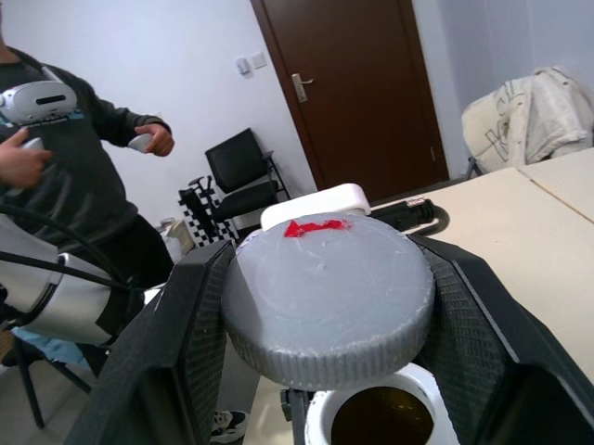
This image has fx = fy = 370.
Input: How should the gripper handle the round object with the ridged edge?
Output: It should hold the object firmly by its ridged sides and keep it level while moving it.
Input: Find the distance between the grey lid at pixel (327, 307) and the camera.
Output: 0.074 metres
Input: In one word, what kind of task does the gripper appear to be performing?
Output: Uncapping
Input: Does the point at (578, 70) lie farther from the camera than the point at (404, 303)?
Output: yep
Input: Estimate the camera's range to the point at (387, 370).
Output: 0.069 metres
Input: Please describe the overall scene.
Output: A black gripper holds a round grey cap with a red mark on top, above a pale table on which an open white container stands. A person in a dark top stands to the left, holding white handheld devices. In the background are a brown door, a black chair and a pale garment draped at the right.
